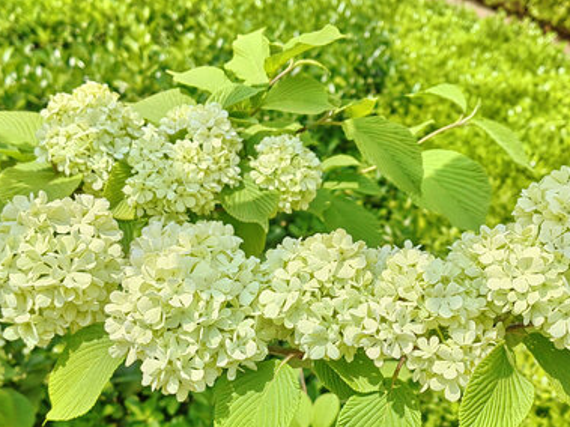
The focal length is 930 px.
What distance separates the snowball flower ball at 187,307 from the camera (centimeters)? Approximately 42.6 centimeters.
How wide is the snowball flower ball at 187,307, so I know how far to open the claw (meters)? I'd put it at 0.082 meters.
